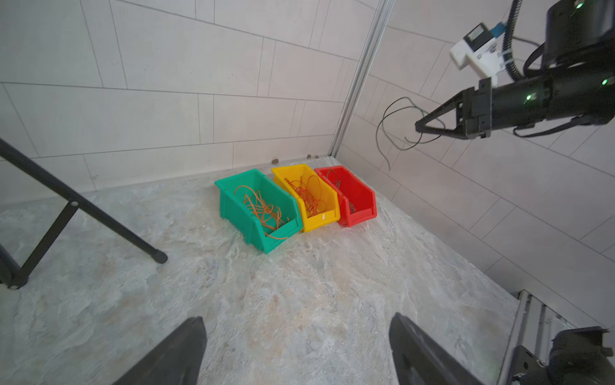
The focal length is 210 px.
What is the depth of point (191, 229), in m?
0.45
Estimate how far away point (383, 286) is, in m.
0.46
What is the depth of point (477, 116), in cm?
32.3
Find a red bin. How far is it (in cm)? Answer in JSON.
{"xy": [355, 195], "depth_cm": 63.4}
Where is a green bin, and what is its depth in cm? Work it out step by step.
Pixel: (233, 210)
Endpoints: (228, 177), (287, 237)
Size in the image = sqrt((287 - 228)^2 + (237 - 177)^2) = 84 px
Real size: about 18.3 cm
Distance = focal length * real size / size in the image = 210 * 18.3 / 84 = 45.8 cm
